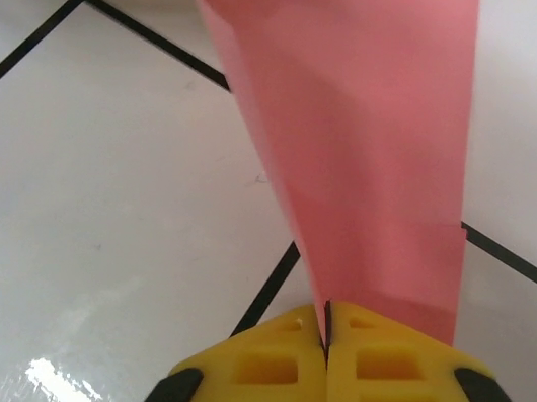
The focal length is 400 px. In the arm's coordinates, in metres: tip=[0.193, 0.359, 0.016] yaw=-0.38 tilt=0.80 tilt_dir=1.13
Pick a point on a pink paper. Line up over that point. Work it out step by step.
Pink paper: at (349, 58)
Going straight down, the gripper lands at: (324, 326)
Gap right in the picture ≈ 0.008 m
Gap up in the picture ≈ 0.073 m
Picture right, in the arm's axes = (cos(yaw), sin(yaw)) = (cos(-0.38), sin(-0.38)) = (0.929, -0.371)
Picture up, in the arm's axes = (-sin(yaw), cos(yaw)) = (0.371, 0.929)
Move = gap right × picture right + gap up × picture up = 0.008 × (0.929, -0.371) + 0.073 × (0.371, 0.929) = (0.035, 0.065) m
Goal = tip + move = (0.193, 0.359) + (0.035, 0.065) = (0.228, 0.424) m
Length of the move = √(0.035² + 0.065²) = 0.074 m
Lined up before moving (within 0.02 m)? 0.074 ≥ 0.02, so no
